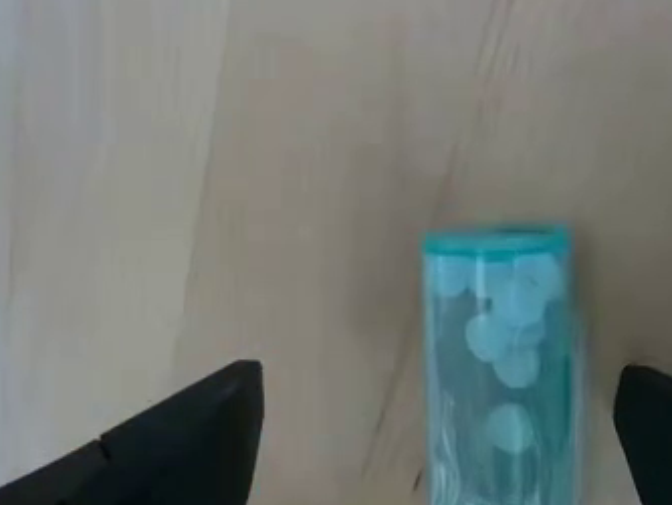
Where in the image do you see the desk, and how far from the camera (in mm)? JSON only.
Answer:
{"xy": [136, 158], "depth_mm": 133}

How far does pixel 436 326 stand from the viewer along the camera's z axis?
0.10 meters

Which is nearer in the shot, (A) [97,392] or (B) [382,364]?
(B) [382,364]

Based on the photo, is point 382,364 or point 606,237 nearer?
point 606,237

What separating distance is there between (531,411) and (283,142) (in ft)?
0.20

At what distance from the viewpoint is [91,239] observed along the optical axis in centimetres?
14.2

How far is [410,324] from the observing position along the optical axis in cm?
11.5

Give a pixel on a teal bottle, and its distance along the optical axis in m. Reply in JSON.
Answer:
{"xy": [501, 429], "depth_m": 0.091}

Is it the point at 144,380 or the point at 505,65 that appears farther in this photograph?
the point at 144,380

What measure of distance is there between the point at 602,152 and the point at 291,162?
0.173ft

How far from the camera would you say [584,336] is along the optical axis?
0.337 feet

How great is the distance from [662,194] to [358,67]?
52mm

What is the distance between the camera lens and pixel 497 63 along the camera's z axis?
0.10 meters

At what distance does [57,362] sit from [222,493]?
0.279 feet

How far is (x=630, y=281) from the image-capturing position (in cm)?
9.8

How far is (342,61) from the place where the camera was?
0.11 metres

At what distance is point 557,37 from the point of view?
9.6cm

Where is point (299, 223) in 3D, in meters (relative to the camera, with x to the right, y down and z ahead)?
(-0.006, -0.005, 0.120)

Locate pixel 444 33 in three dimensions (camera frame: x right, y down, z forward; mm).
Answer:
(17, -34, 103)
